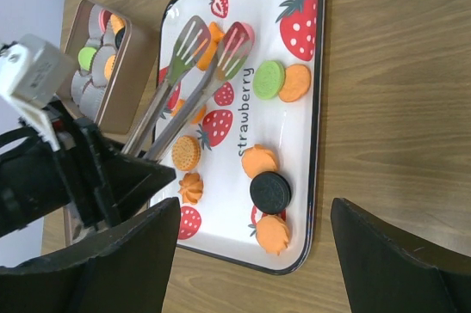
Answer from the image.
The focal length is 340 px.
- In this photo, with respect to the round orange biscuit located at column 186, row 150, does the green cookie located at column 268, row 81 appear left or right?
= right
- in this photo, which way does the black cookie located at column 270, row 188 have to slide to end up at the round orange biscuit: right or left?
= left
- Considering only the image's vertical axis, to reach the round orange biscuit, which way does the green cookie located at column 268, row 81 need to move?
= down
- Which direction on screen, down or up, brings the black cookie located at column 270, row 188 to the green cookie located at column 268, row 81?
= up
